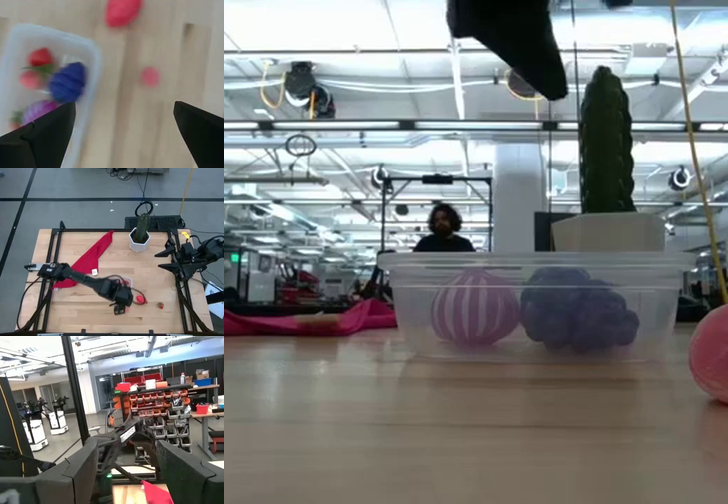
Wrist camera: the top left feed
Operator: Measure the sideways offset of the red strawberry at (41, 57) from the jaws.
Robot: Left by 11.0 cm
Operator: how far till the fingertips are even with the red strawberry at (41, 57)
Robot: 12.1 cm
